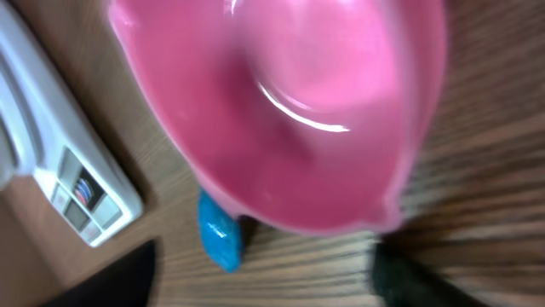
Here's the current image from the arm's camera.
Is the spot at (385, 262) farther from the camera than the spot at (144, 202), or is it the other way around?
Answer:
The spot at (144, 202) is more distant.
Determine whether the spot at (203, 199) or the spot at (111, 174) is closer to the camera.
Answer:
I'd say the spot at (203, 199).
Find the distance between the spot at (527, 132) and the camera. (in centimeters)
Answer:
About 6.1 centimeters.
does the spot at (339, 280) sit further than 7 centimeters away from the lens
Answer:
yes
